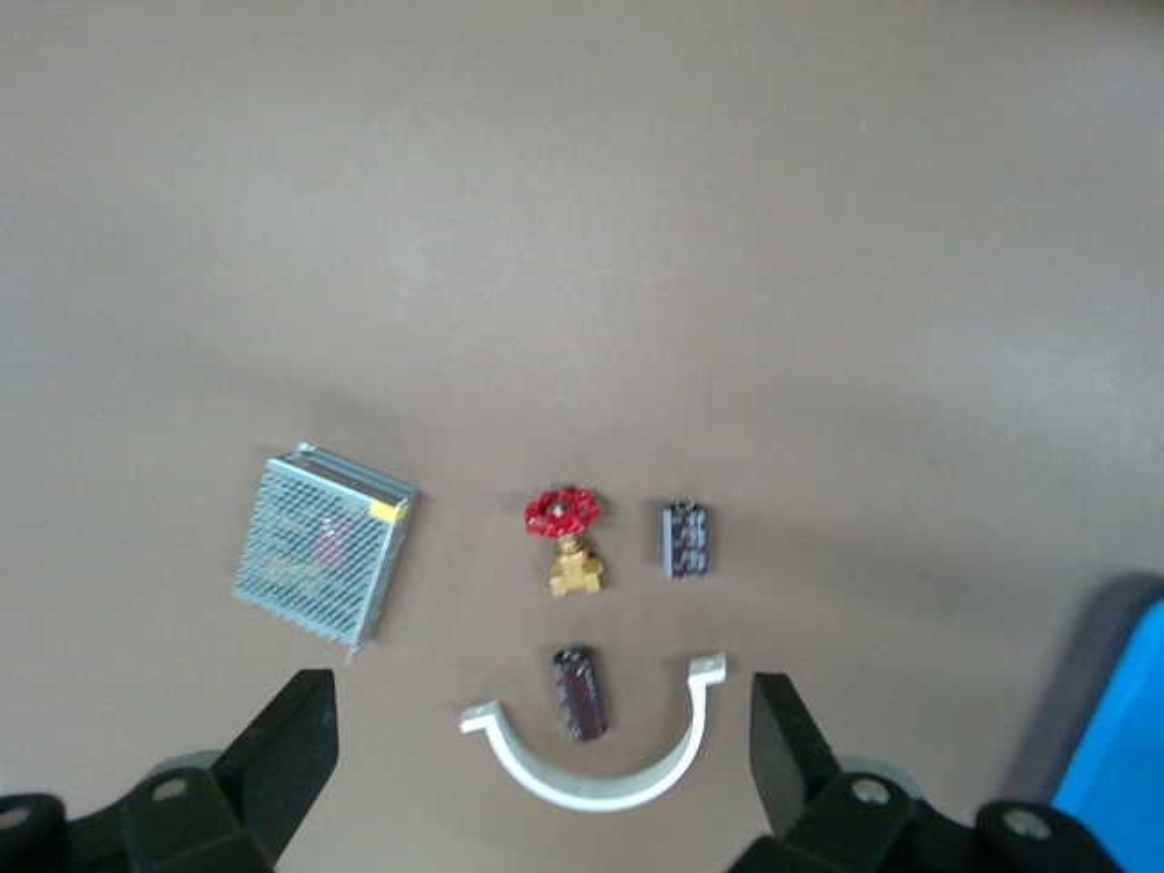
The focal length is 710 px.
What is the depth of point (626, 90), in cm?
45.9
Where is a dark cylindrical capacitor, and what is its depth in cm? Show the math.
Position in the image: (579, 699)
Edges: (568, 648), (589, 739)
Size in the image = sqrt((589 - 568)**2 + (739 - 648)**2) = 93 px
Real size ~ 6.7 cm
Distance from the camera = focal length * real size / size in the image = 710 * 6.7 / 93 = 51.2 cm
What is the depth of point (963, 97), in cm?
43.4
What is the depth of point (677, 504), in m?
0.49
